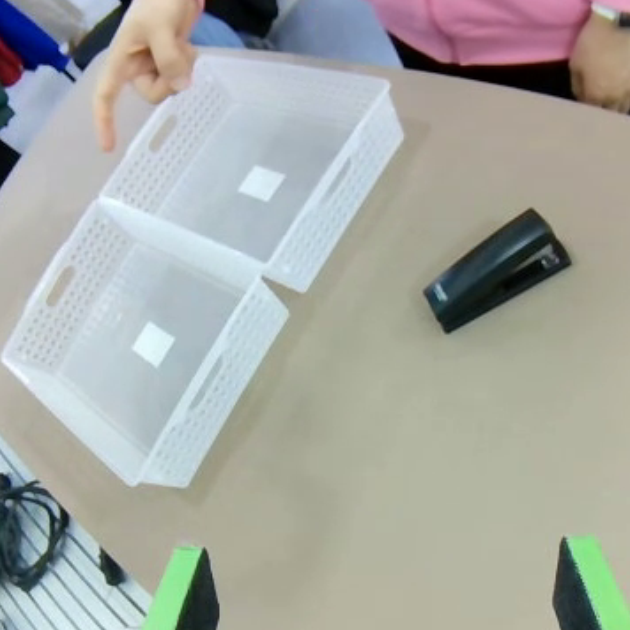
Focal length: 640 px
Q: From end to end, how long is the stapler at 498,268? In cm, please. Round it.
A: ~11 centimeters
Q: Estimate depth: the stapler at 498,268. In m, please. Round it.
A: ~0.48 meters
